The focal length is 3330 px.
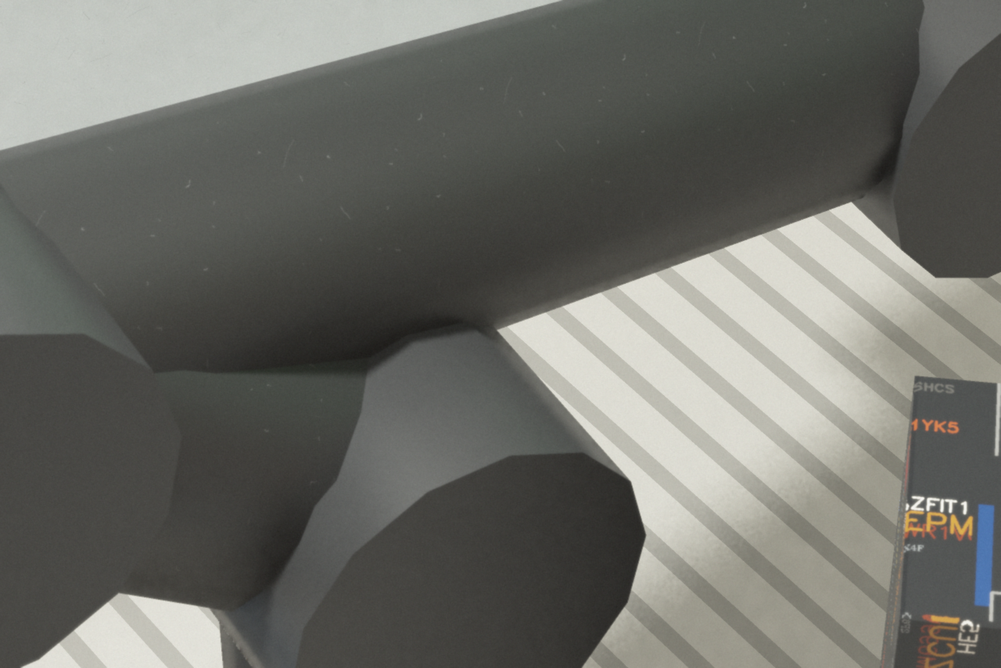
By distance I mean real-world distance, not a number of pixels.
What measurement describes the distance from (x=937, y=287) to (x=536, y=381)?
1.143ft

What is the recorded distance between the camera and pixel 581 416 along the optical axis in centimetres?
92.2

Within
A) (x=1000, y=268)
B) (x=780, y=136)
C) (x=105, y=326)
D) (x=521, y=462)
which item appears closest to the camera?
(x=105, y=326)

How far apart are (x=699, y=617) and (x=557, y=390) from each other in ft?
0.303

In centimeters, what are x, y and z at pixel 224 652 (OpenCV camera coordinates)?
(-5.6, 6.4, 67.0)

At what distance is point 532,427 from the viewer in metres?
0.607

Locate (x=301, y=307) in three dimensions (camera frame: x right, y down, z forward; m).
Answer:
(-0.035, -0.005, 0.590)

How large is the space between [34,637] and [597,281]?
154 mm

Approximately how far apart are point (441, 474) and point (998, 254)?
209mm

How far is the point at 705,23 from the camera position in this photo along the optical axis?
67.7 centimetres

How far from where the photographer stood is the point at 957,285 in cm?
96.1

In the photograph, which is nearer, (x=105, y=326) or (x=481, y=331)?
(x=105, y=326)

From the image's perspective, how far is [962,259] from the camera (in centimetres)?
74.9

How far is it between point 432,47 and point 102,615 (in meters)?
0.277

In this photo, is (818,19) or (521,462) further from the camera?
(818,19)

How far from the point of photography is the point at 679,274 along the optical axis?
3.165 feet

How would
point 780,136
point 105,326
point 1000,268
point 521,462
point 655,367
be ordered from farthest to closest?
point 655,367 > point 1000,268 > point 780,136 > point 521,462 > point 105,326

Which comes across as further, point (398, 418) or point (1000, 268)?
point (1000, 268)

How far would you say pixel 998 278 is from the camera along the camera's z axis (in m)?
0.964

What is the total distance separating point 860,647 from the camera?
0.860 m

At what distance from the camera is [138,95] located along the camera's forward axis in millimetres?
2140

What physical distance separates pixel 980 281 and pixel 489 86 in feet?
1.182

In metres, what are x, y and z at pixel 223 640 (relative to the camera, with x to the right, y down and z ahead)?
(-0.056, 0.061, 0.668)
